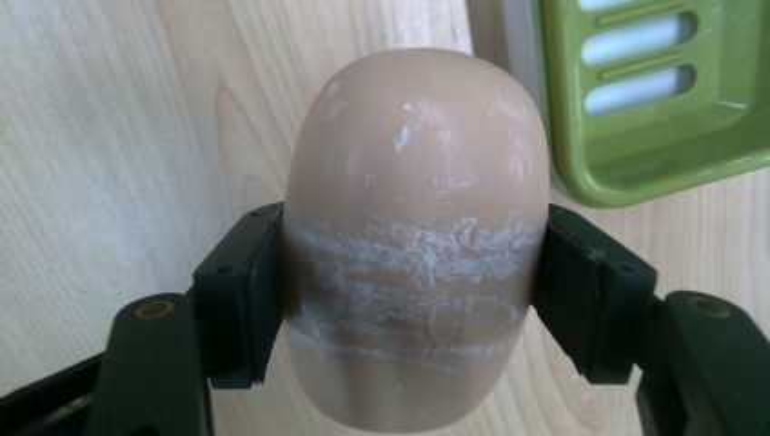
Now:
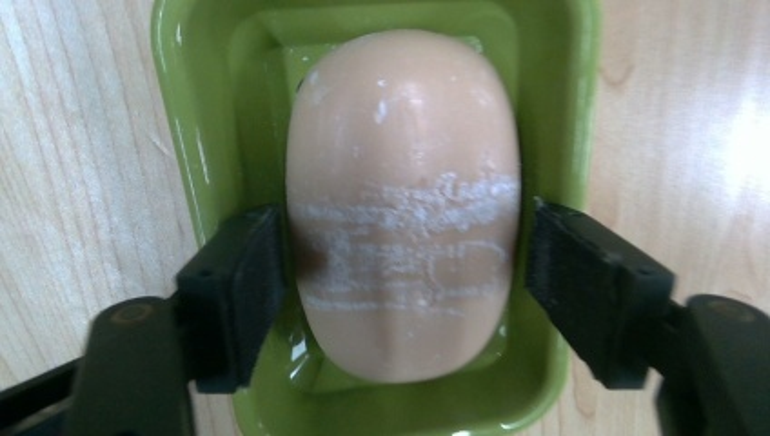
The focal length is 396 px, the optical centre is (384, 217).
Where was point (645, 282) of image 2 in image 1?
on the gripper
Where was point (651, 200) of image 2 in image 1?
out of view
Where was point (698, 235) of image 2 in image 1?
out of view
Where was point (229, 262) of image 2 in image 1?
on the gripper
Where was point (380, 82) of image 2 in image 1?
moved
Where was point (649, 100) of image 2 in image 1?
out of view
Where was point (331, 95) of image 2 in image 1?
moved
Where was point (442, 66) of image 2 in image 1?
moved
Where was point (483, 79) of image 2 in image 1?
moved
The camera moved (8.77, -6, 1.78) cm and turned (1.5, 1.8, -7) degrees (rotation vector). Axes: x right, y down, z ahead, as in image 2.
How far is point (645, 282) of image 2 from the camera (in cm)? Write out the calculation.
Same point in image 1: it moves with the camera, so can't triangulate
Depth: about 6.2 cm
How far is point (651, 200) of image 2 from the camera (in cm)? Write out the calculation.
Same point in image 1: out of view, so can't triangulate
Depth: about 13.6 cm
